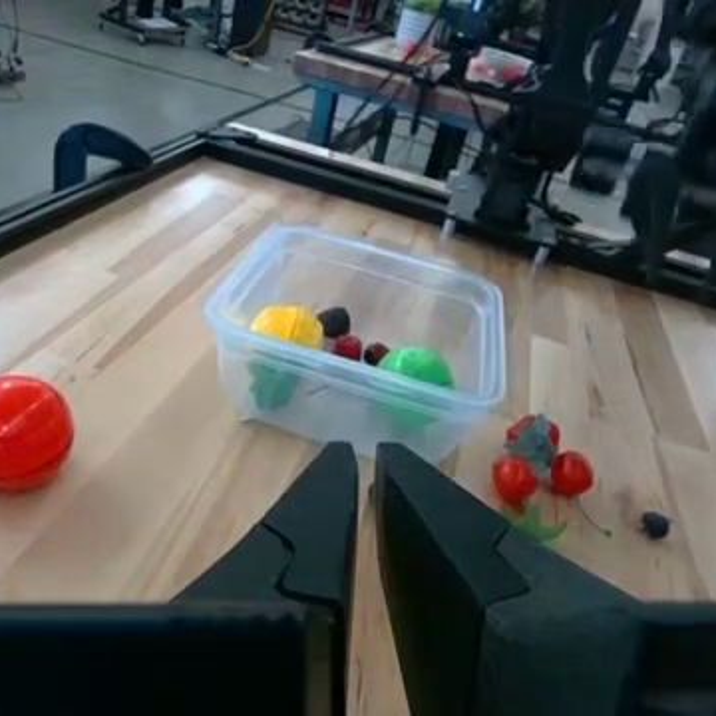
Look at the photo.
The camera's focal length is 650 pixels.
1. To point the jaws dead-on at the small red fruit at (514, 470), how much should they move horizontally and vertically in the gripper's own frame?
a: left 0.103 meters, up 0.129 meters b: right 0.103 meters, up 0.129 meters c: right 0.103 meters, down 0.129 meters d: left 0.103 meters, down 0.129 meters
c
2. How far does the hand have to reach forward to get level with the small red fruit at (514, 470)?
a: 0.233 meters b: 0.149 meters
a
